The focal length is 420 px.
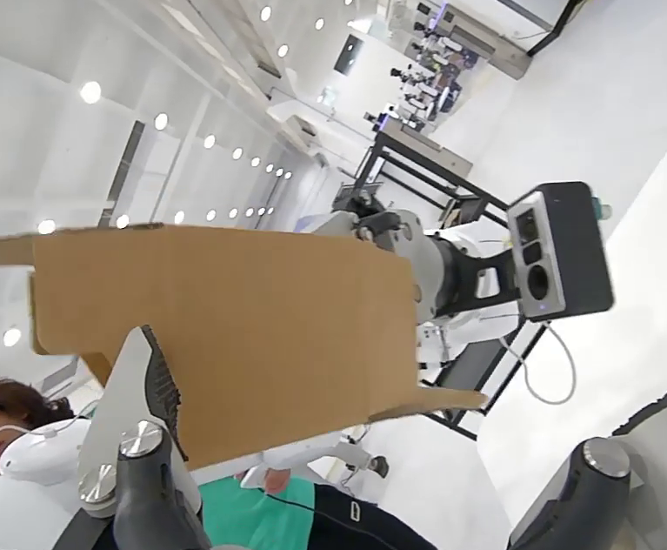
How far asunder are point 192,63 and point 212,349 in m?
5.932

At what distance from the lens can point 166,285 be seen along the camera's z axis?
0.151m

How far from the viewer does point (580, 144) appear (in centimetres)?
236.8

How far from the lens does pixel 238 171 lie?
646.6cm

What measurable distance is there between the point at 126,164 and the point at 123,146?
0.225 meters

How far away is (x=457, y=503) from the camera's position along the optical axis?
175.1 cm

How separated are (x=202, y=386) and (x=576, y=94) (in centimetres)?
332.4

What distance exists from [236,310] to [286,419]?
0.147 ft

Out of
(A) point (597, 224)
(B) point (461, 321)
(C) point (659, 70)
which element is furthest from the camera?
(C) point (659, 70)

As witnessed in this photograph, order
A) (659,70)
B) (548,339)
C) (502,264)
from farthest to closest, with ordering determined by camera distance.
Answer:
1. (659,70)
2. (548,339)
3. (502,264)

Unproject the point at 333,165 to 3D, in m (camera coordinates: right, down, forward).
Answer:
(-0.100, -1.539, 6.414)

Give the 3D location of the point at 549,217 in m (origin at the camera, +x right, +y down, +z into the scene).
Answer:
(0.099, -0.026, 0.195)

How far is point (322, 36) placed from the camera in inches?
233.23

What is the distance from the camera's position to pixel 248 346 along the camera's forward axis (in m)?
0.154

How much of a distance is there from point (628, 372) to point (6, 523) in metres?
0.621

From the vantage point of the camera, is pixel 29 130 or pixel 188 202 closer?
pixel 29 130

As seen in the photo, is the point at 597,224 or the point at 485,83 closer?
the point at 597,224

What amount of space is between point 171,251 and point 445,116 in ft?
19.361

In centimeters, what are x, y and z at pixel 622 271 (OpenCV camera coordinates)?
(40.6, -0.2, 57.1)

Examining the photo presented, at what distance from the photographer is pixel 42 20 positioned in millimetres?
3576

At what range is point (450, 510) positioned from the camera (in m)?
1.770

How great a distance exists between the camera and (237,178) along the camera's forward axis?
6498 millimetres

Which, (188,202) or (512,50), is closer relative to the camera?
(512,50)
